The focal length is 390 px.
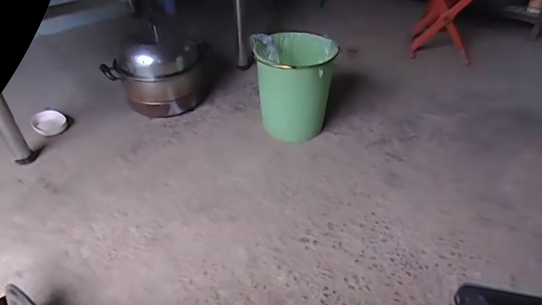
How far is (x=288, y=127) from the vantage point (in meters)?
1.170

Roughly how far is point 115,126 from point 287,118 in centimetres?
59.8

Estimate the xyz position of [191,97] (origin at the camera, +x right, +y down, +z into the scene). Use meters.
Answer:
(-0.276, -0.188, 1.336)

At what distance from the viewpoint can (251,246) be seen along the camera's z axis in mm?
895

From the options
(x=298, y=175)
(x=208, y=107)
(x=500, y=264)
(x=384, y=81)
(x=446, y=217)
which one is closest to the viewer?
(x=500, y=264)

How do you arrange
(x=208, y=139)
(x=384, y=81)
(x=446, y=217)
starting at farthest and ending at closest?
(x=384, y=81) → (x=208, y=139) → (x=446, y=217)

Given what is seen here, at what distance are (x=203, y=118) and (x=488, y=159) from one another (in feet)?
2.955

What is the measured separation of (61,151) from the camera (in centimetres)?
117.5

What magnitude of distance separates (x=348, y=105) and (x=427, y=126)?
42.2 centimetres

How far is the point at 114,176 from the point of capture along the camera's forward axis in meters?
1.099

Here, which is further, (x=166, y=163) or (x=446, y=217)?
(x=166, y=163)

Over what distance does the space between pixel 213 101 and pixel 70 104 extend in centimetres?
58.9

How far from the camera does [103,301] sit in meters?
0.775

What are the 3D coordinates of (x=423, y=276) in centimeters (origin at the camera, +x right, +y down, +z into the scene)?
(32.9, 26.8, 83.4)

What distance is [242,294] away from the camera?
0.803m

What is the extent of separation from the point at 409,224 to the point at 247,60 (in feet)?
3.176

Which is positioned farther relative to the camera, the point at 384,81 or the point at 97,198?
the point at 384,81

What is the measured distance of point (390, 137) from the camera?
1.241m

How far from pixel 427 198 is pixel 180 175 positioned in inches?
26.47

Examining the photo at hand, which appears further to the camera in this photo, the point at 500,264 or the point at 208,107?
the point at 208,107

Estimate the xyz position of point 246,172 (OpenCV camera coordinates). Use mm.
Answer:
(-70, 58, 1105)

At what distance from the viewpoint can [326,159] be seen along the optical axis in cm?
116.1

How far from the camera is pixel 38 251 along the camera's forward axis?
87.5cm
